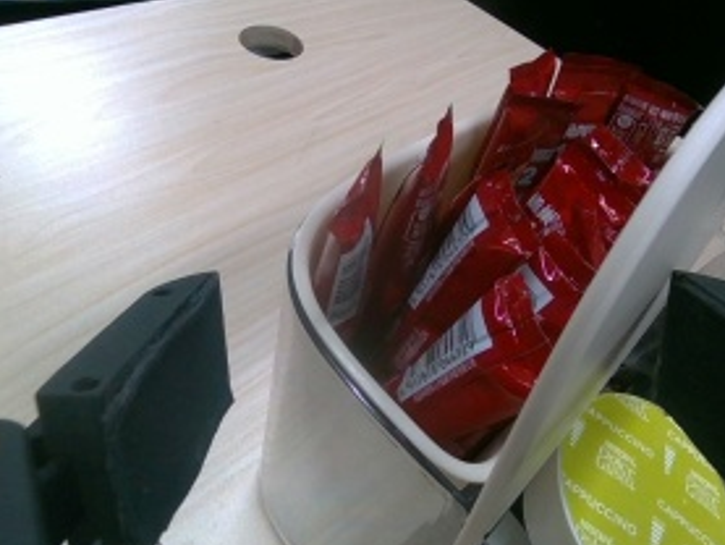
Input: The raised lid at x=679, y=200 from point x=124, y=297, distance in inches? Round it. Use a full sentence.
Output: The actual distance between the raised lid at x=679, y=200 and point x=124, y=297 is close to 10 in.
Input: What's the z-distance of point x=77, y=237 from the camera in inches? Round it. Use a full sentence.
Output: Point x=77, y=237 has a depth from the camera of 11 in.
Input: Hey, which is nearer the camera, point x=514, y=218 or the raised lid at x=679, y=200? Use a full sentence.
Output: In the comparison between point x=514, y=218 and the raised lid at x=679, y=200, the closer to the camera is the raised lid at x=679, y=200.
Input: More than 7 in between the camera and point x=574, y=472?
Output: No.
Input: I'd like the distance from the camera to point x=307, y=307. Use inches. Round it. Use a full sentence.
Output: From the viewpoint of this photo, point x=307, y=307 is 5 in away.
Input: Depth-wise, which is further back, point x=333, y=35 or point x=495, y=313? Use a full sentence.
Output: Out of point x=333, y=35 and point x=495, y=313, the one further from the camera is point x=333, y=35.
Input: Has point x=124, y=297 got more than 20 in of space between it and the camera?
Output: No.
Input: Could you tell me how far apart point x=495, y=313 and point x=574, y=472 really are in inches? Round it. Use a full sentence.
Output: Measured in 3D, the distance from point x=495, y=313 to point x=574, y=472 is 2 in.
